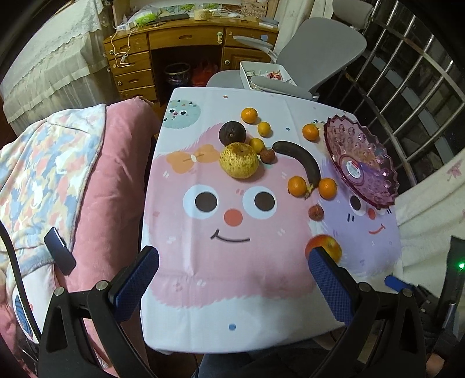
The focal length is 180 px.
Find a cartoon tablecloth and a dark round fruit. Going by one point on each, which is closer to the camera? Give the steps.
Cartoon tablecloth: pixel (221, 279), depth ≈ 28.3 cm
Dark round fruit: pixel (232, 133), depth ≈ 32.3 cm
Compare the depths: 28.3 < 32.3
Closer to the camera: cartoon tablecloth
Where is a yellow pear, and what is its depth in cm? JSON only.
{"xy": [239, 160], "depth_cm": 31.0}
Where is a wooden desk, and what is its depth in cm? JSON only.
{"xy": [186, 52], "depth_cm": 114.5}
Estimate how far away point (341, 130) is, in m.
0.410
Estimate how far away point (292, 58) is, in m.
0.663
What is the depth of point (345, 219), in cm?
35.0
